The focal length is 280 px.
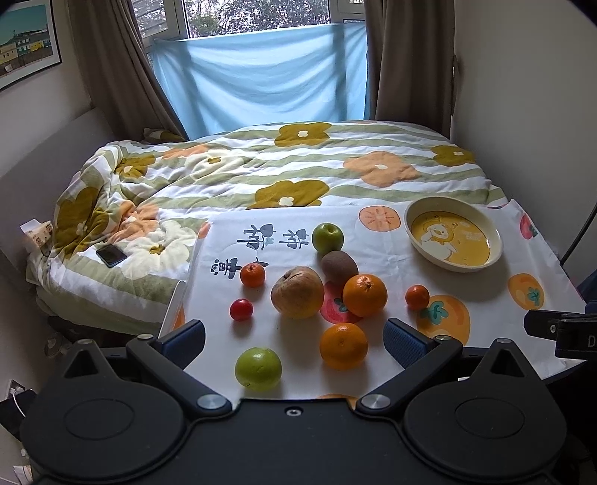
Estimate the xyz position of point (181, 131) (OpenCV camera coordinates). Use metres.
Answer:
(-0.743, -0.848, 1.597)

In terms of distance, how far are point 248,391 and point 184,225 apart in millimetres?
713

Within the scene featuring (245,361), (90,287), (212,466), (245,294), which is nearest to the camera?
(212,466)

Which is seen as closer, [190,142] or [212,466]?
[212,466]

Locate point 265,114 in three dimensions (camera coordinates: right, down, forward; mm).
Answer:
(-176, -915, 1584)

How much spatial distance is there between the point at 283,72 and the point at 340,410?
5.828ft

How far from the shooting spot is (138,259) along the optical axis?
783 mm

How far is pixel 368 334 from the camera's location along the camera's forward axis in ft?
1.183

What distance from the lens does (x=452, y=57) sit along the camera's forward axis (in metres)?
1.042

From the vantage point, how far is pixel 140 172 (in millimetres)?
1114

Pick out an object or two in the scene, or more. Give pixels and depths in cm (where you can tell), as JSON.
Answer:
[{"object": "wall", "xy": [522, 112]}, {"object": "small table", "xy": [172, 310], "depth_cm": 37.5}, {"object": "lime-green fruit", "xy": [258, 368], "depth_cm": 29.6}, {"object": "kiwi", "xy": [338, 265], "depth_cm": 41.0}, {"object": "phone", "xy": [111, 256], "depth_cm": 80.8}, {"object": "large tan apple", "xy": [297, 292], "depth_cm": 34.1}]

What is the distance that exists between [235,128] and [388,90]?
98.2 centimetres

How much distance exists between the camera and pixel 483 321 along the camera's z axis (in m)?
0.344

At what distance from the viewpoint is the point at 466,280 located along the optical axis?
0.400 meters

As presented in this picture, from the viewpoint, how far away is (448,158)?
1.032 meters

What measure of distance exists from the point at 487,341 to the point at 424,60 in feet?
5.168

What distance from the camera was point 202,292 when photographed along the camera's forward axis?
435mm

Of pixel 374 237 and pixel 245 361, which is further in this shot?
pixel 374 237
